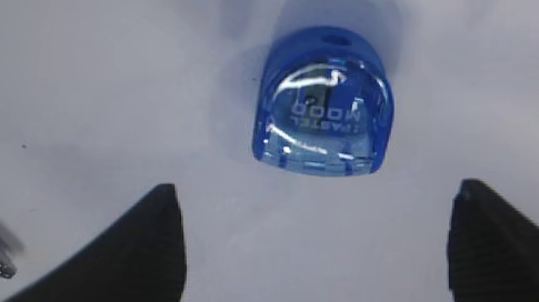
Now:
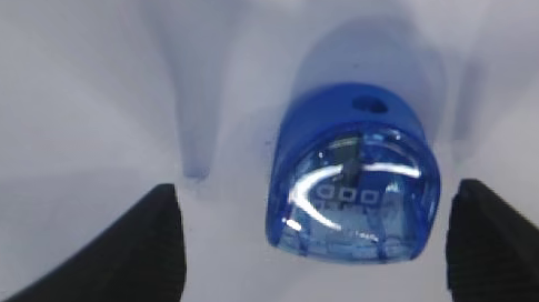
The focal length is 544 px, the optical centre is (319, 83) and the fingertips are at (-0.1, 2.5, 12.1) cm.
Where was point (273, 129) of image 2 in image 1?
[257, 67]
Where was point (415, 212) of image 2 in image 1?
[373, 128]
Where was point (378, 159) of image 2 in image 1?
[342, 82]
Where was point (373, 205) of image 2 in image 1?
[338, 121]
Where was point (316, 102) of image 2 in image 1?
[292, 41]
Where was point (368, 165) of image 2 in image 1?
[334, 88]
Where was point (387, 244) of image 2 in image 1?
[354, 163]
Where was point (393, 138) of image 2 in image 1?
[356, 65]
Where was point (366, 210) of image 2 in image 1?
[332, 125]
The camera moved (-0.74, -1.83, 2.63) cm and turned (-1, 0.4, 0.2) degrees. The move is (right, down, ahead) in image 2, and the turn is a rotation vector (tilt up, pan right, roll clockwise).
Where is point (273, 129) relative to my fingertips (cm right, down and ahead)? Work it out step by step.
Match in image 1: (257, 67)
Lens distortion: small
With the camera's turn undone = (257, 67) rotated by (1, -0.4, -0.2) degrees = (253, 58)
Disparity in y = 58 - 129 = -71 px
Pixels from centre = 58 - 83 = -25 px
Depth = (focal length × move down - pixels from centre × move ahead) / disparity = (544 × (-1.83) - (-25) × 2.63) / (-71) = (-995.52 - (-65.75)) / (-71) = -929.77 / (-71) = 13.1 cm
Right of the camera = (x - centre x) × depth / focal length = (273 - 319) × 13.1 / 544 = -1.1 cm
Down from the camera = (y - centre y) × depth / focal length = (129 - 83) × 13.1 / 544 = 1.1 cm
Offset = (right, down, depth) - fingertips = (-1.1, 1.1, 13.1) - (-0.1, 2.5, 12.1) = (-1.0, -1.4, 1.0) cm
Between the fingers? no
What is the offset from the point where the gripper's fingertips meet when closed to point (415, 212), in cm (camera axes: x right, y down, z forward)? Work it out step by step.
Match in image 1: (373, 128)
Lens distortion: small
With the camera's turn undone = (373, 128) rotated by (1, -0.4, -0.2) degrees = (369, 118)
Disparity in y = 118 - 212 = -94 px
Pixels from centre = 118 - 83 = 35 px
Depth = (focal length × move down - pixels from centre × move ahead) / disparity = (544 × (-1.83) - 35 × 2.63) / (-94) = (-995.52 - 92.05) / (-94) = -1087.57 / (-94) = 11.6 cm
Right of the camera = (x - centre x) × depth / focal length = (415 - 319) × 11.6 / 544 = 2.0 cm
Down from the camera = (y - centre y) × depth / focal length = (212 - 83) × 11.6 / 544 = 2.8 cm
Offset = (right, down, depth) - fingertips = (2.0, 2.8, 11.6) - (-0.1, 2.5, 12.1) = (2.1, 0.3, -0.5) cm
Between the fingers? maybe
